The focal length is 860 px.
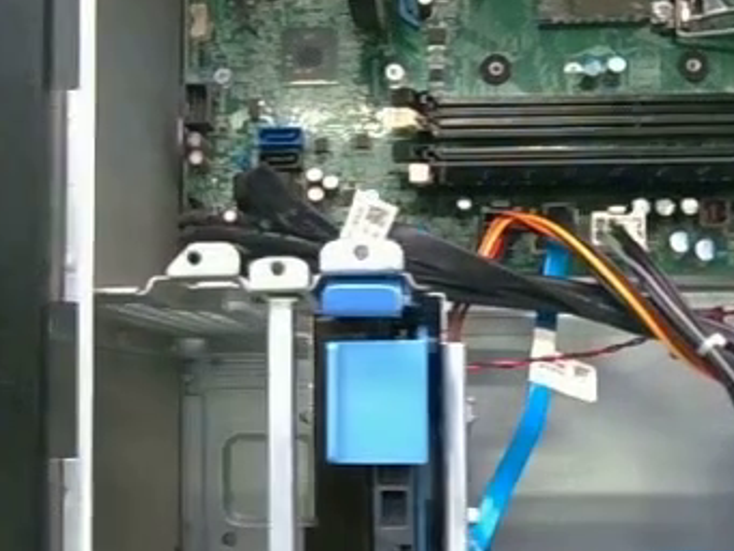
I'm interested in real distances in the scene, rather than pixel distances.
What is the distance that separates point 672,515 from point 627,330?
0.099 metres

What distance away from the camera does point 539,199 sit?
0.319 m

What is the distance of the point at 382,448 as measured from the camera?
0.584ft

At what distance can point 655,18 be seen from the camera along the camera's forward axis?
331mm

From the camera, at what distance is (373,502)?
0.182 metres

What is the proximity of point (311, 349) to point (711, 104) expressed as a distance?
0.673ft

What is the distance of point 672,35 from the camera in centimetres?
33.1

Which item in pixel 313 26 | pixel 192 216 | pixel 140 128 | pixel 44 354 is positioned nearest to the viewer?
pixel 44 354

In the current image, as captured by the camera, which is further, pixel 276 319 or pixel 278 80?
pixel 278 80

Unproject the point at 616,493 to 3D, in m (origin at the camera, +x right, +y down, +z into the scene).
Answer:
(0.098, 0.086, 0.326)

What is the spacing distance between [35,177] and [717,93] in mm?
250

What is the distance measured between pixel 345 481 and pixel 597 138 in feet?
0.617

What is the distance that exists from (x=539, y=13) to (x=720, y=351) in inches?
5.95

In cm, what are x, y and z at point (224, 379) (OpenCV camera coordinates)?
(-5.6, 4.2, 33.8)

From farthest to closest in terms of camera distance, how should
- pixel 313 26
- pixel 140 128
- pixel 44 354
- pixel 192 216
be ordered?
pixel 313 26, pixel 192 216, pixel 140 128, pixel 44 354

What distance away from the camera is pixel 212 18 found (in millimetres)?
342

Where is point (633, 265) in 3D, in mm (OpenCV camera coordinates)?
(86, -3, 276)

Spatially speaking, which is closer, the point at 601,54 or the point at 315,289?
the point at 315,289

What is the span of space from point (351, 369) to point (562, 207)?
0.482 feet

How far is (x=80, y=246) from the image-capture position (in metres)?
0.178

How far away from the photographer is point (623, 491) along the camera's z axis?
1.070 ft

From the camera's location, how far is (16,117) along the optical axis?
17.5cm
